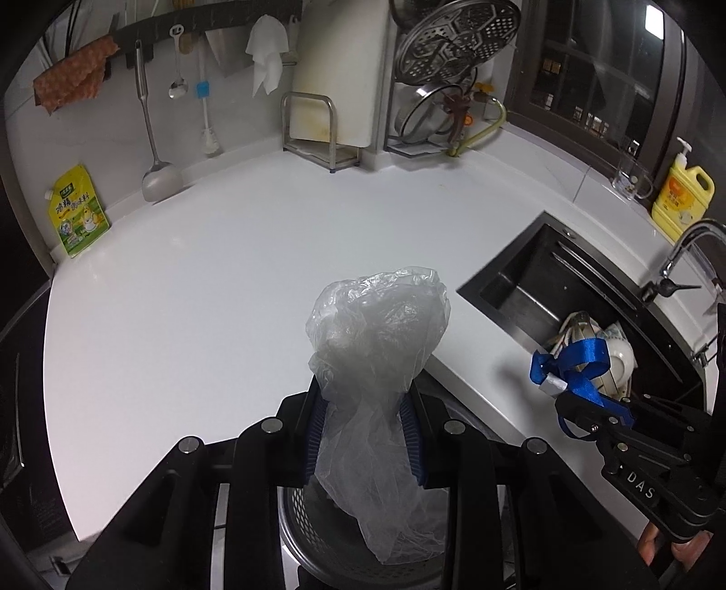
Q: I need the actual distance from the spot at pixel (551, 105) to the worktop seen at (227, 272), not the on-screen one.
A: About 95.3 centimeters.
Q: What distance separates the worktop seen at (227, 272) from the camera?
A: About 33.8 centimeters.
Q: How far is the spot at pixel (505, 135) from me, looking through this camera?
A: About 56.8 centimeters.
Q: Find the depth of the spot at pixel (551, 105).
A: About 53.0 centimeters.
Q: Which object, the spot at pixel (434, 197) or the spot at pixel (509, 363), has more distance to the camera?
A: The spot at pixel (434, 197).
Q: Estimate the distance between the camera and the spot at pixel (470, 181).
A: About 58.8 centimeters.
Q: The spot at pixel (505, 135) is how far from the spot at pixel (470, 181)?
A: About 19.5 centimeters.
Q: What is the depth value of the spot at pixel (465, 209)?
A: About 49.0 centimeters.
